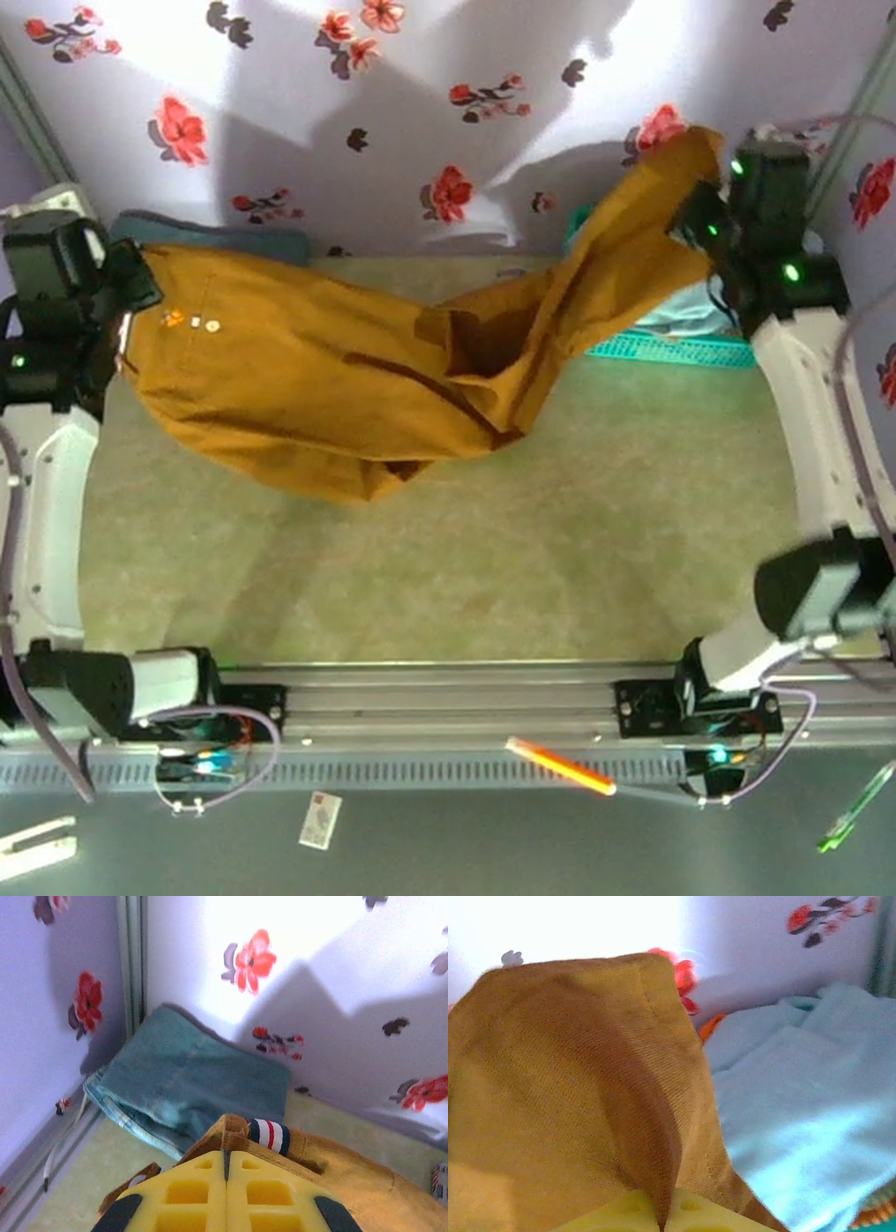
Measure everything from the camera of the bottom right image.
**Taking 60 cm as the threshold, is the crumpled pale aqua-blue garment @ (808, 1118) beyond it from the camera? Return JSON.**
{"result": false}

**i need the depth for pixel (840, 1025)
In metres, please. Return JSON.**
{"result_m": 0.369}

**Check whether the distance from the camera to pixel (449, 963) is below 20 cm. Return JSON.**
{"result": false}

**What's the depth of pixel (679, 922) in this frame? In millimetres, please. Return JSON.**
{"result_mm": 371}

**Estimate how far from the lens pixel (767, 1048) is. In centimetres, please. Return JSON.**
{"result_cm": 35.2}

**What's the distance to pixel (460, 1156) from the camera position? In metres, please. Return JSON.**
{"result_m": 0.113}

